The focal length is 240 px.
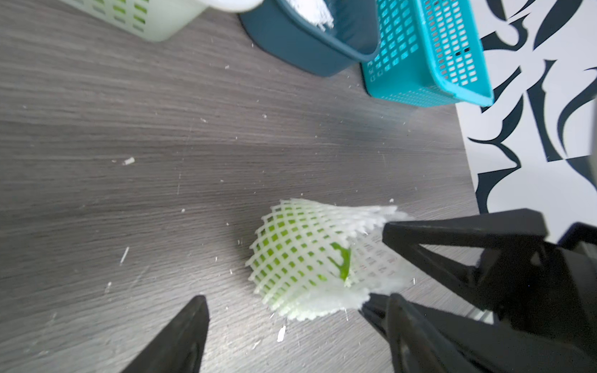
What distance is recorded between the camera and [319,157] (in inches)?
10.90

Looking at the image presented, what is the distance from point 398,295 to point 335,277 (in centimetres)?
5.7

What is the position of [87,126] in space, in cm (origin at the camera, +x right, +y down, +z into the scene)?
(-13.4, -3.6, 14.7)

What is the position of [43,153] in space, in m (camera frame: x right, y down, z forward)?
(-0.146, -0.018, 0.132)

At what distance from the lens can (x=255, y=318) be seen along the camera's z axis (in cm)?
20.2

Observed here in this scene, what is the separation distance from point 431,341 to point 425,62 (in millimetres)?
288

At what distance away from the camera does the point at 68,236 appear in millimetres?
136

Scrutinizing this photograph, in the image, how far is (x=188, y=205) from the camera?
0.587 feet

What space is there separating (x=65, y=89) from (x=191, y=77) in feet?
0.27

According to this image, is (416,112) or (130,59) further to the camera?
(416,112)

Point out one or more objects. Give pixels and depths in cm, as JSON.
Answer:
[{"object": "grey wood-grain desk", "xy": [129, 115], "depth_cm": 16.2}]

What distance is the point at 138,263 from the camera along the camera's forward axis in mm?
155

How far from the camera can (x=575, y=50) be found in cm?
50.7

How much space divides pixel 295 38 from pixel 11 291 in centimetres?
24.3

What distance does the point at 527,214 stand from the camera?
0.13m

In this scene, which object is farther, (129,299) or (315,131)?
(315,131)

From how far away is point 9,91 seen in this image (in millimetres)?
126

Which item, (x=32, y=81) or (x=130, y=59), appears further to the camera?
(x=130, y=59)
